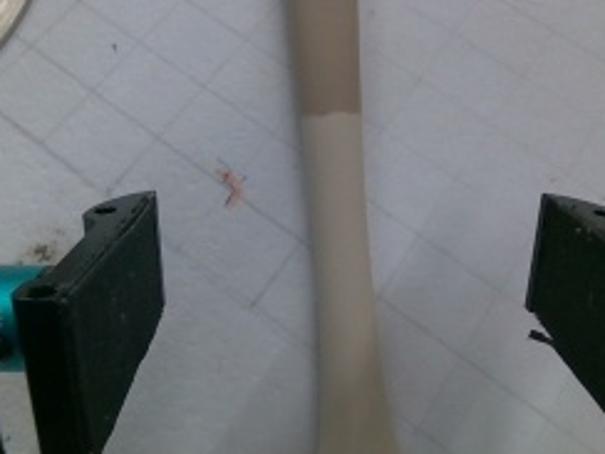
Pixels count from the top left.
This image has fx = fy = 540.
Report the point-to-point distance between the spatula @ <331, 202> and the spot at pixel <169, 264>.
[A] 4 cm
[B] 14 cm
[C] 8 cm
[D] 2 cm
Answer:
A
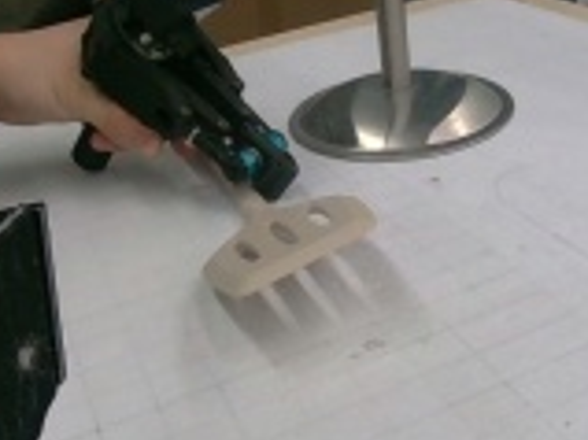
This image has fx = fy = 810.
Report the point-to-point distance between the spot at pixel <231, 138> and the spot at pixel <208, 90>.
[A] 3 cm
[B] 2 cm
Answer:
A
